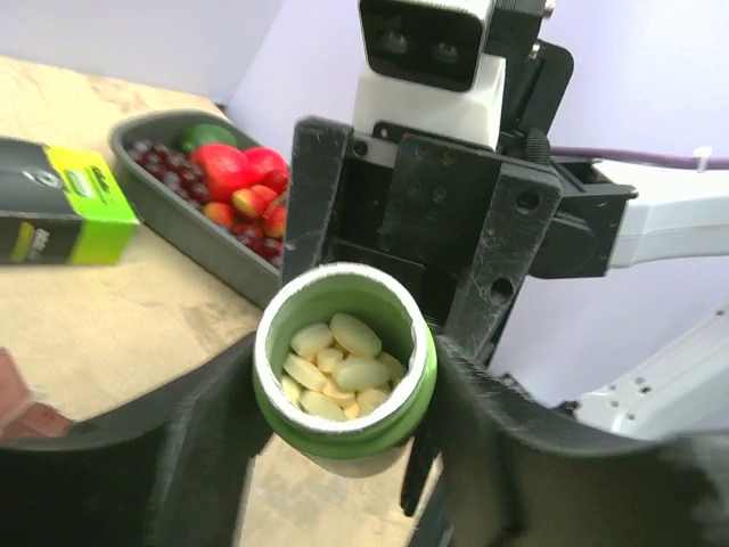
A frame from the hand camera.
Should a rope on the black-and-lime box at [66, 213] be pulled rightwards to centre it in the frame? -> Yes
Suppose the black-and-lime box at [66, 213] gets flicked horizontally so it crosses the whole picture before leaving. Does it go right or left? -> Right
